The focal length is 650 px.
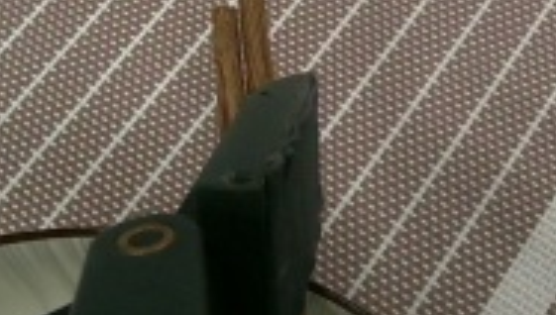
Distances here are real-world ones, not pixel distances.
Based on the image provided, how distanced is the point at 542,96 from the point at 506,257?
38 millimetres

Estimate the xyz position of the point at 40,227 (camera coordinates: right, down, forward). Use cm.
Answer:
(-5.1, 1.5, 15.7)

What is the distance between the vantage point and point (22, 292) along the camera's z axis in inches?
5.00

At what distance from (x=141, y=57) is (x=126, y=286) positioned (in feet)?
0.342

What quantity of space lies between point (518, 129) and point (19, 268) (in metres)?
0.103

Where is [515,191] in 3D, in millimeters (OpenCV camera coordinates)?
(53, 8, 139)

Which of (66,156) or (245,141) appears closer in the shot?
(245,141)

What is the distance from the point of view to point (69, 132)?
16.1 cm

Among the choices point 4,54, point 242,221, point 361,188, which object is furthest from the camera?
point 4,54

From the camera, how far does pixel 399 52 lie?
0.493ft

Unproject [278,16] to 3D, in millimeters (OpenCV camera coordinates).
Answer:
(0, -34, 158)

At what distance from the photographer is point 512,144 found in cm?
14.1

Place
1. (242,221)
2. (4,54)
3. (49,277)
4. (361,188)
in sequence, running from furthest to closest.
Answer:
1. (4,54)
2. (361,188)
3. (49,277)
4. (242,221)

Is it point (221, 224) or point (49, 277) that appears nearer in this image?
point (221, 224)

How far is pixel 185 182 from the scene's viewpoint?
0.153m

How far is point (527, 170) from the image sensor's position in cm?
13.9

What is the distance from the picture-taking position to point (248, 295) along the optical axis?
75 millimetres

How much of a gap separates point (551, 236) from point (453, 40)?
51 millimetres

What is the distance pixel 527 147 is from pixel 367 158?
0.121 feet

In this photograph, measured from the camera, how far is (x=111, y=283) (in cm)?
6.6

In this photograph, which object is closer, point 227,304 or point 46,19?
point 227,304

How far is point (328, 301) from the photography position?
0.358 ft

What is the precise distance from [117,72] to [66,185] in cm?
2.8
